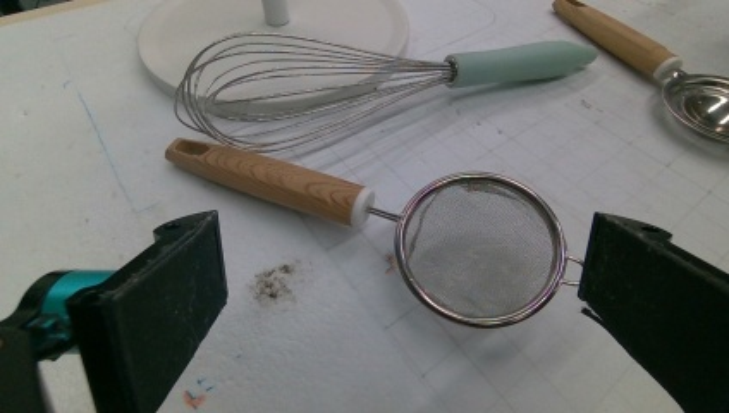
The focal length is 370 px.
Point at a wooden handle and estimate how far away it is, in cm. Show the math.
Position in the image: (317, 193)
Opposite edges: (262, 199), (273, 161)
Apparent span = √((273 - 262)² + (199 - 161)²) = 40 px
Real span ≈ 2.0 cm
Depth = focal length · real span / apparent span = 370 · 2.0 / 40 = 18.5 cm
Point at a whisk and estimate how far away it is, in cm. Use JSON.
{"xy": [277, 90], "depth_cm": 24.2}
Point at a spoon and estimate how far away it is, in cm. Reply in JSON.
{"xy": [695, 93], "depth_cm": 25.0}
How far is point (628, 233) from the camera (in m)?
0.08
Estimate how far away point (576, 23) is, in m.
0.31
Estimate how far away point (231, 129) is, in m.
0.23
